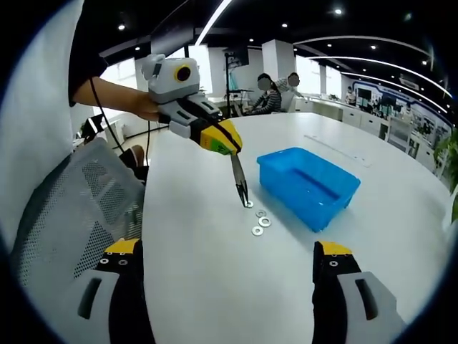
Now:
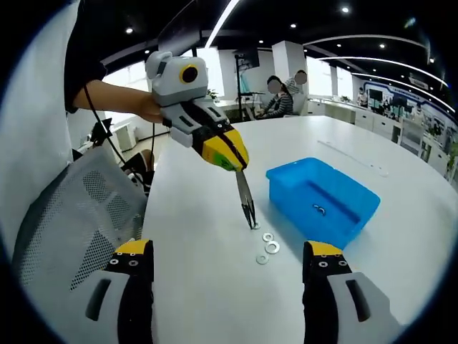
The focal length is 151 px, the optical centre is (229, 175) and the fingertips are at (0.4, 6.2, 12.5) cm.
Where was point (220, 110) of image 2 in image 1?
[213, 104]
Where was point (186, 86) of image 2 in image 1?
[180, 84]
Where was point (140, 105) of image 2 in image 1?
[136, 104]
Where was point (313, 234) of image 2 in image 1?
[301, 211]
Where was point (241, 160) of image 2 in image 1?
[235, 144]
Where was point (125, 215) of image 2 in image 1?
[124, 202]
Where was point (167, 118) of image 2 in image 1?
[165, 114]
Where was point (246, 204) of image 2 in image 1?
[240, 184]
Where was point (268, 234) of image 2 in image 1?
[261, 211]
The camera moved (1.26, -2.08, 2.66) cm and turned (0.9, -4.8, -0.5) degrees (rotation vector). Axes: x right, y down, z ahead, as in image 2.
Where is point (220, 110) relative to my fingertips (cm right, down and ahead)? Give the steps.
Same point in image 1: (213, 104)
Lens distortion: small
With the camera's turn undone = (213, 104) rotated by (-0.9, 4.8, 0.5) degrees = (226, 107)
Disparity in x = 226 − 220 = 6 px, too small to triangulate
Depth ≈ 20.1 cm
Right of the camera ≈ -1.3 cm
Down from the camera ≈ -9.2 cm
Offset = (right, down, depth) − fingertips = (-1.3, -9.2, 20.1) − (0.4, 6.2, 12.5) = (-1.7, -15.4, 7.6) cm
Between the fingers? no
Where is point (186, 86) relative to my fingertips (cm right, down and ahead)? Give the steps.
Same point in image 1: (180, 84)
Lens distortion: too large to triangulate
Depth ≈ 16.8 cm
Right of the camera ≈ -5.7 cm
Down from the camera ≈ -11.6 cm
Offset = (right, down, depth) − fingertips = (-5.7, -11.6, 16.8) − (0.4, 6.2, 12.5) = (-6.1, -17.8, 4.3) cm
Between the fingers? no
